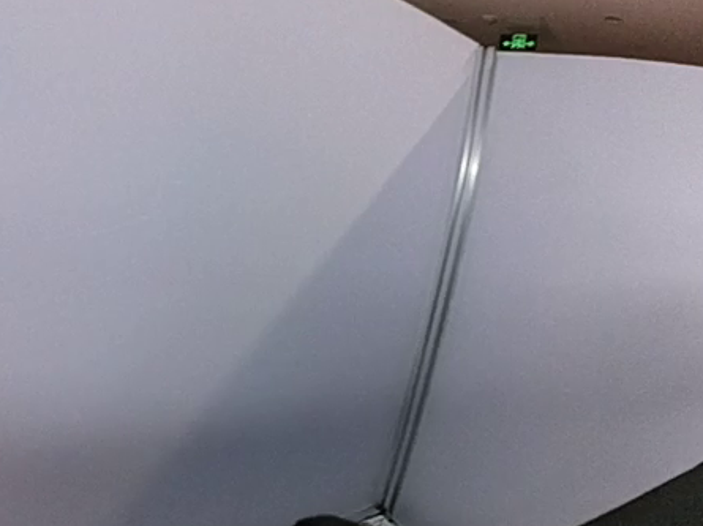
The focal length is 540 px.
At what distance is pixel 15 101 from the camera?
1.540 ft

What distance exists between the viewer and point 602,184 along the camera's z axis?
0.775m

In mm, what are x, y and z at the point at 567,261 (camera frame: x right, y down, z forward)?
(347, -5, 819)

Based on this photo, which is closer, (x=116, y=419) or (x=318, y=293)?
(x=116, y=419)

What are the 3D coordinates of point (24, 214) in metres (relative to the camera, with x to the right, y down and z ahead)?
(-0.351, -0.057, 0.506)

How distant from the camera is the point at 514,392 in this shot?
2.887 ft

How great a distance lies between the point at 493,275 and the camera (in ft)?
3.041

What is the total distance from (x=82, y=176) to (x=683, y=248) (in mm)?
787

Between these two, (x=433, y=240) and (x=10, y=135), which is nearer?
(x=10, y=135)

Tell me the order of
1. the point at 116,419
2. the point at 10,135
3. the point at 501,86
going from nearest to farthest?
the point at 10,135 < the point at 116,419 < the point at 501,86

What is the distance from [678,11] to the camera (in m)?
2.165

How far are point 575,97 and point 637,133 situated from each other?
126 millimetres

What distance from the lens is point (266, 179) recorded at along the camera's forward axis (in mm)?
703

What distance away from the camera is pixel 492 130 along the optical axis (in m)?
0.936

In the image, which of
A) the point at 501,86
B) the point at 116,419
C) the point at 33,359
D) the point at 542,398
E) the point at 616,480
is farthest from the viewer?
the point at 501,86

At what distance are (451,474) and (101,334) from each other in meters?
0.695

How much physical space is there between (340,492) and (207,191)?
2.094 feet

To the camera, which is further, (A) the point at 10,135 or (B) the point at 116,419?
(B) the point at 116,419

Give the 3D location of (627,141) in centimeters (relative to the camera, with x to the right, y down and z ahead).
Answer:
(42.5, -18.9, 74.1)

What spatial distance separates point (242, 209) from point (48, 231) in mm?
252

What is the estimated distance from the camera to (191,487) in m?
0.736

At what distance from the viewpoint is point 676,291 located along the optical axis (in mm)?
679

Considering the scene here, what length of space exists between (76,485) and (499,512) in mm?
707
